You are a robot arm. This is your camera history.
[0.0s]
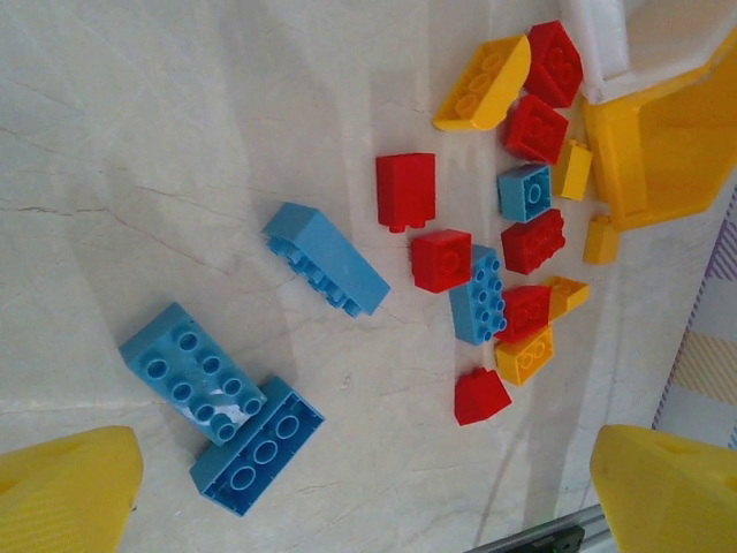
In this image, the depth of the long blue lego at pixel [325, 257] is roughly 21.0 centimeters.
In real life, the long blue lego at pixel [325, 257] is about 7.0 centimeters long.
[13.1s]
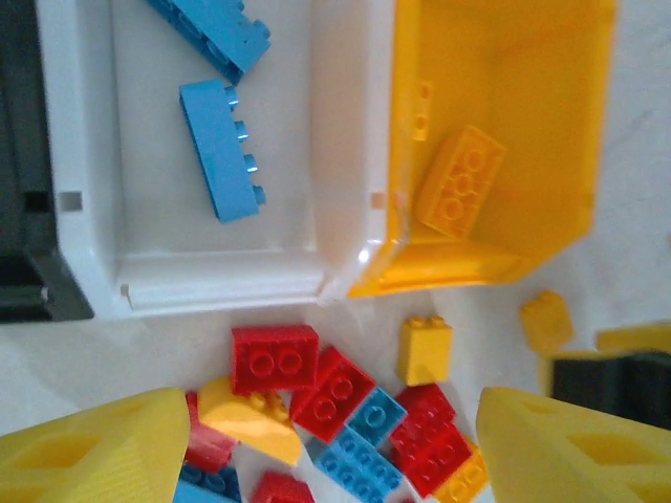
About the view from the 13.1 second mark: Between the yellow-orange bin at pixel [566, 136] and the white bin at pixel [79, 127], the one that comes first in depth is the white bin.
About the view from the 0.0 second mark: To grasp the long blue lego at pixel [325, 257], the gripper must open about 2.7 centimeters.
